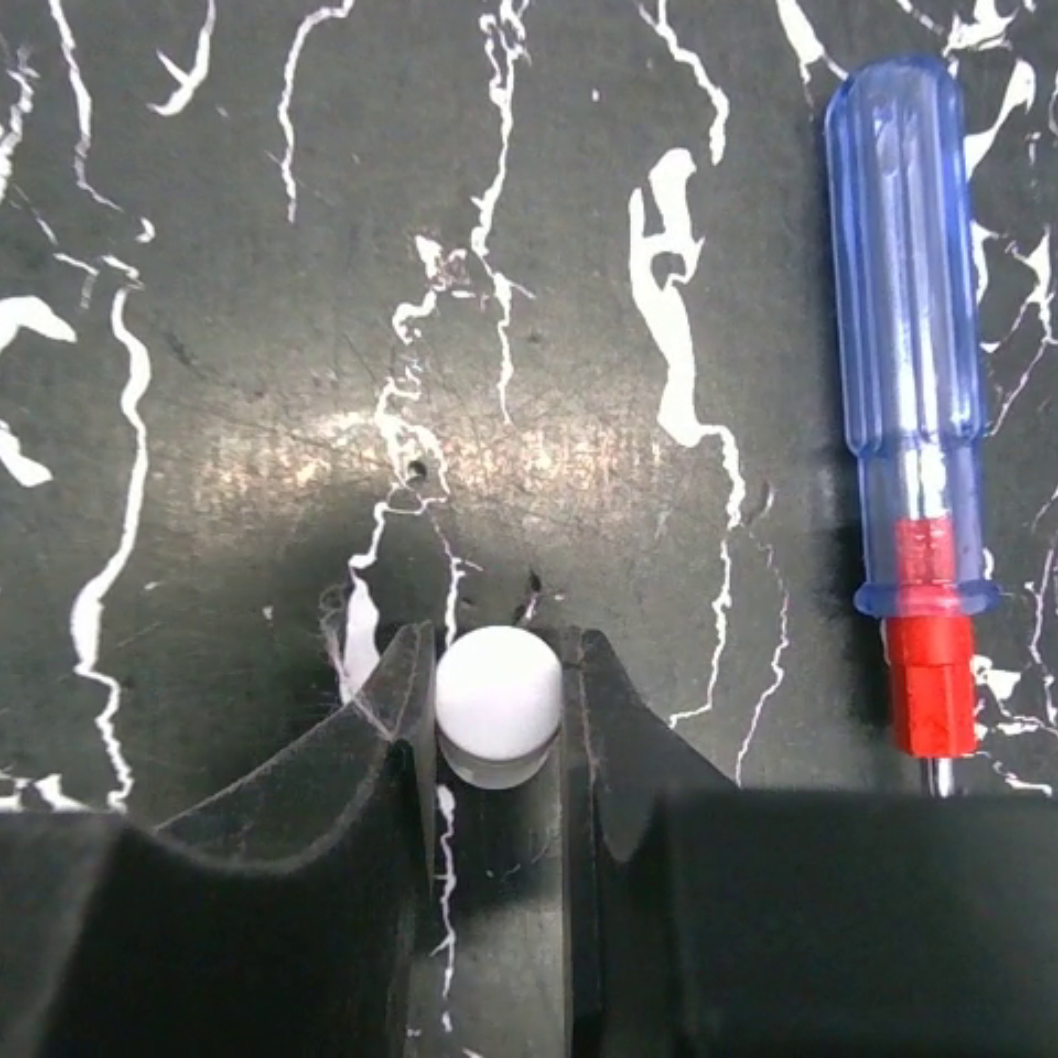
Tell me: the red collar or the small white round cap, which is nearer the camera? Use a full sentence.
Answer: Of the red collar and the small white round cap, the one in front from the camera's view is the small white round cap.
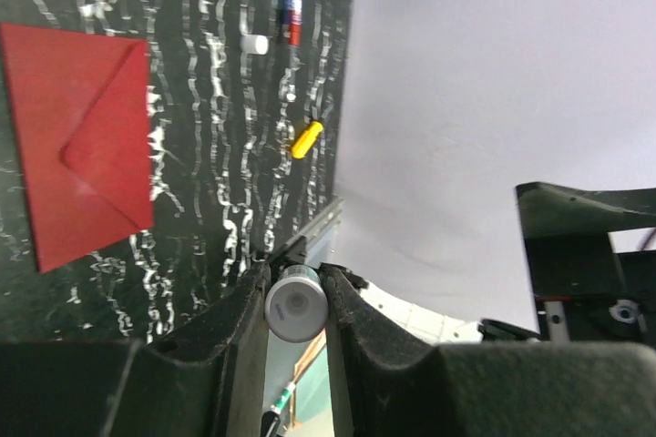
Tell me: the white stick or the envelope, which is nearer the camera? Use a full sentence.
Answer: Of the white stick and the envelope, the one in front from the camera's view is the white stick.
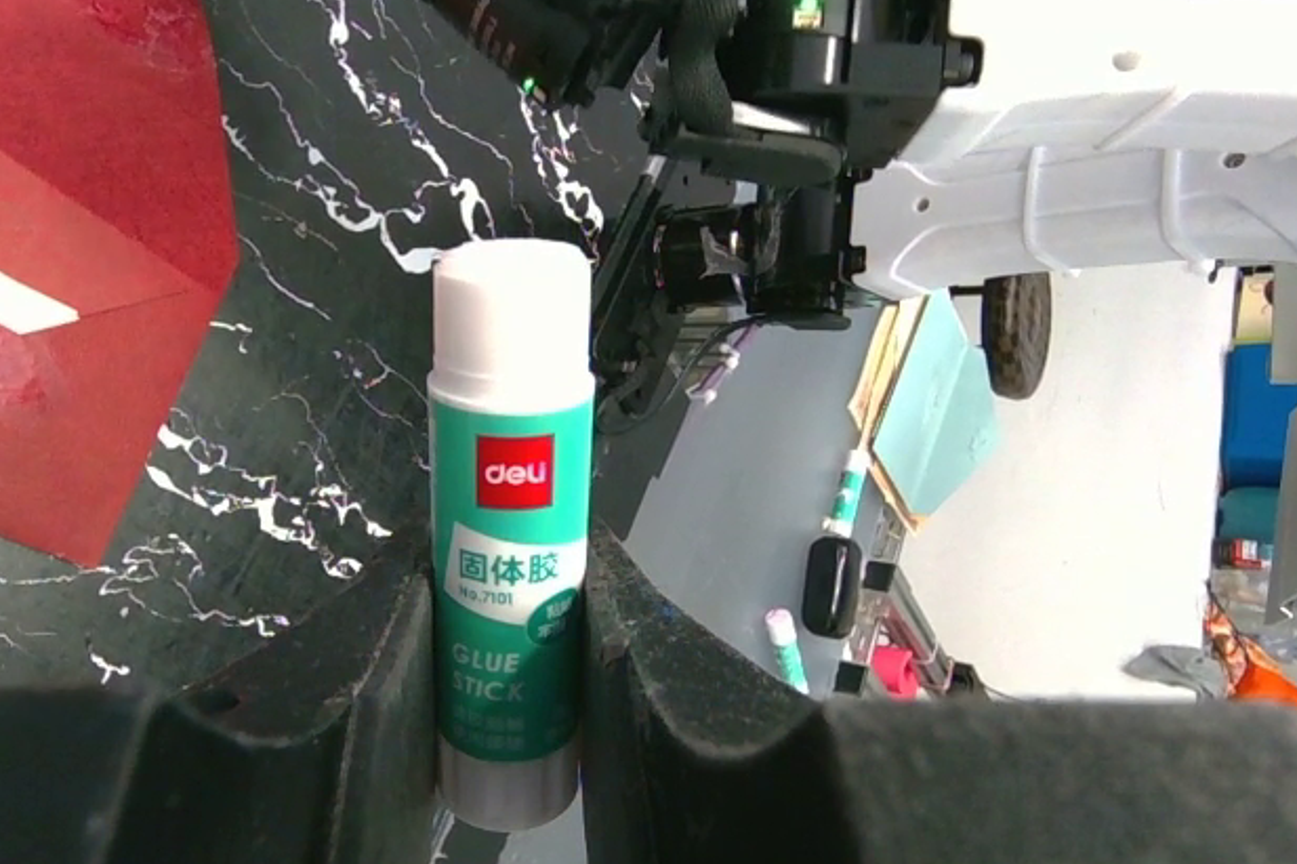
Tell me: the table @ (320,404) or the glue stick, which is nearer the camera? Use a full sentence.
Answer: Of the table and the glue stick, the one in front from the camera's view is the glue stick.
